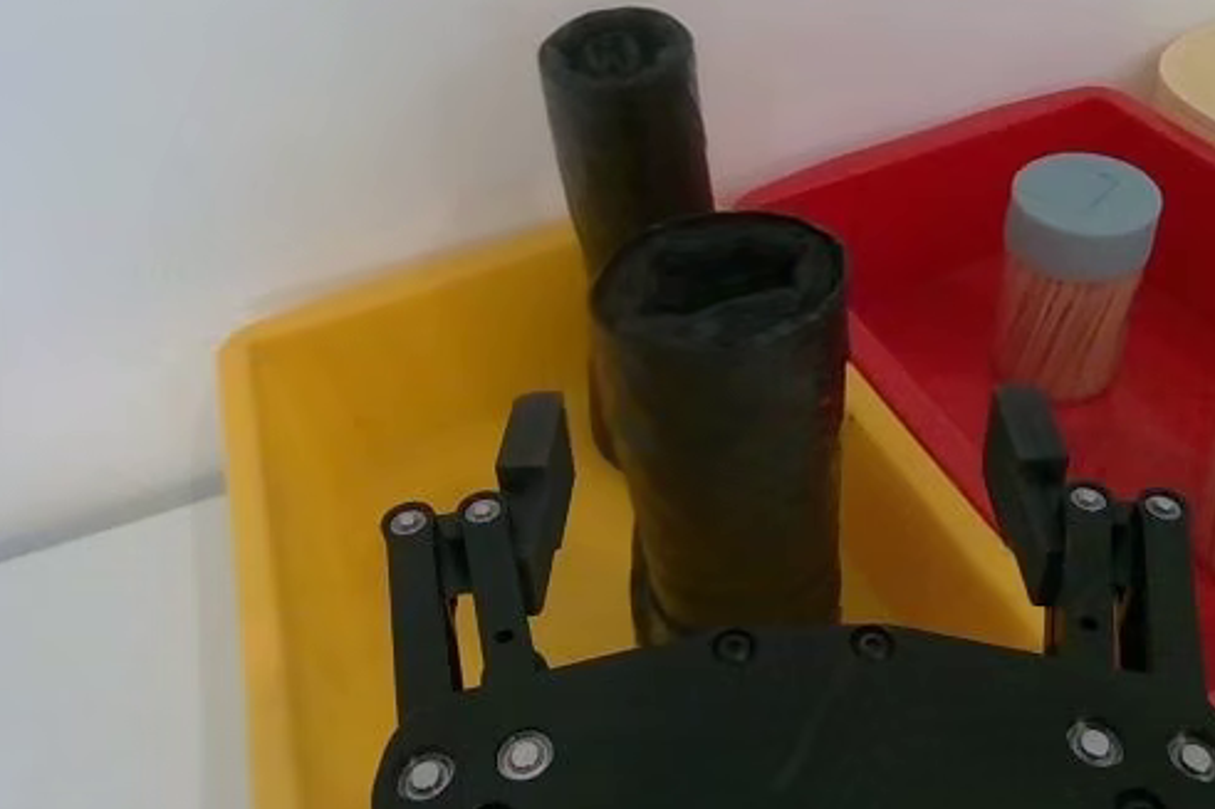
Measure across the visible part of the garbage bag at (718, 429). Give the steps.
True size ~ 4.5 cm
Edge pixels: (609, 429), (837, 429)
Size in the image = 837 - 609 = 228 px
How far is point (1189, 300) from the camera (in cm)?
40.8
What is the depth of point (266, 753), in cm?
21.9
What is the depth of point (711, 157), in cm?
39.4
